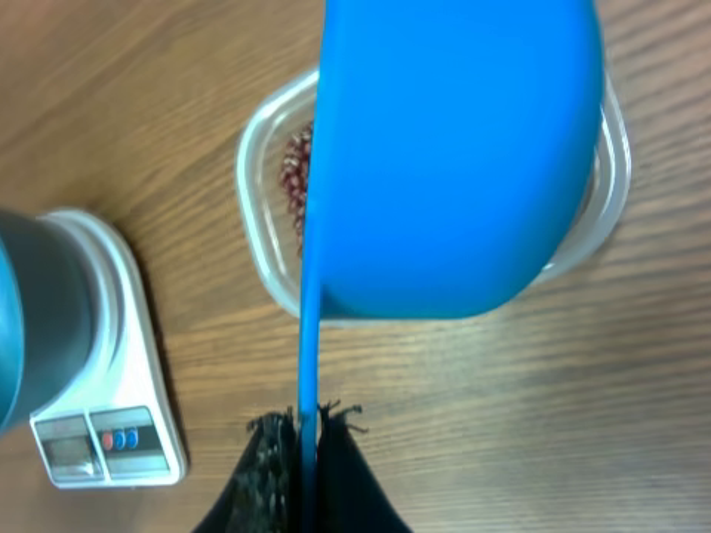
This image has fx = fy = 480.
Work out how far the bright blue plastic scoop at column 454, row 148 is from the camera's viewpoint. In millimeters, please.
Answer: 80 millimeters
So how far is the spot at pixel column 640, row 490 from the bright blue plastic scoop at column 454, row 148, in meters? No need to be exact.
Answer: 0.24 meters
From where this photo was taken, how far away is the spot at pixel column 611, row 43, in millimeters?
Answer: 236 millimeters
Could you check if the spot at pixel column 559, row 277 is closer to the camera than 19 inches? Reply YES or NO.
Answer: YES
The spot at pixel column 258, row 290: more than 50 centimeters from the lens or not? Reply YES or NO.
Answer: NO
